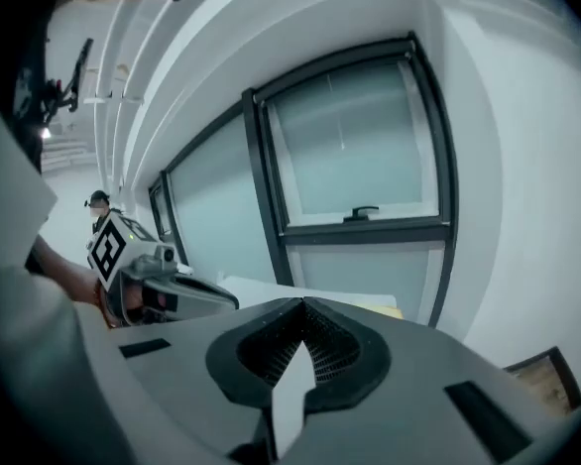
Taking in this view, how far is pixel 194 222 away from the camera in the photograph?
151.7 centimetres

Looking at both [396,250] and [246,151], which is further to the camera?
[246,151]

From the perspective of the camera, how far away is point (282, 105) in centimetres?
67.9

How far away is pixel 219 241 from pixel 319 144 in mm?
1179

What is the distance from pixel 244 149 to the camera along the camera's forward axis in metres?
0.90

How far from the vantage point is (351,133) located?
22.68 inches

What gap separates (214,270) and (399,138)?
191.1cm

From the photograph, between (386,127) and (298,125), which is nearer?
(386,127)

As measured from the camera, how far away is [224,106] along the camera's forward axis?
0.78 metres

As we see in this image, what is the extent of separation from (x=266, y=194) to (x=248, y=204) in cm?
27.6

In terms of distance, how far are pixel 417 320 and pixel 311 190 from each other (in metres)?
1.03

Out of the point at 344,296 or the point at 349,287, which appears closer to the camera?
the point at 344,296

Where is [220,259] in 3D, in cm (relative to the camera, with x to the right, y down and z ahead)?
(-70.3, 27.0, 143.7)

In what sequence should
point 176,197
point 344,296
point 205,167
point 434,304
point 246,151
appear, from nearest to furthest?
point 344,296 → point 434,304 → point 246,151 → point 205,167 → point 176,197

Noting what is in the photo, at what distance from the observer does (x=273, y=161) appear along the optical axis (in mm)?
774

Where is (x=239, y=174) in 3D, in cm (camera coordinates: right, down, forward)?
(-35.8, -40.2, 97.6)

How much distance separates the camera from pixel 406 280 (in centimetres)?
65.0

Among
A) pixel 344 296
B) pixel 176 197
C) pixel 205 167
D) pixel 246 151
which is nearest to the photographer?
pixel 344 296

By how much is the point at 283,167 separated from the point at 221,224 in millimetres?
779

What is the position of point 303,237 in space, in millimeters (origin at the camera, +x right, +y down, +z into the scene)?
(72, 27, 800)

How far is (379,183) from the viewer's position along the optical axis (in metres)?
0.59

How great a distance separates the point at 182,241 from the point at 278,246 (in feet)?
5.54

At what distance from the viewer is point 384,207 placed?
0.61m
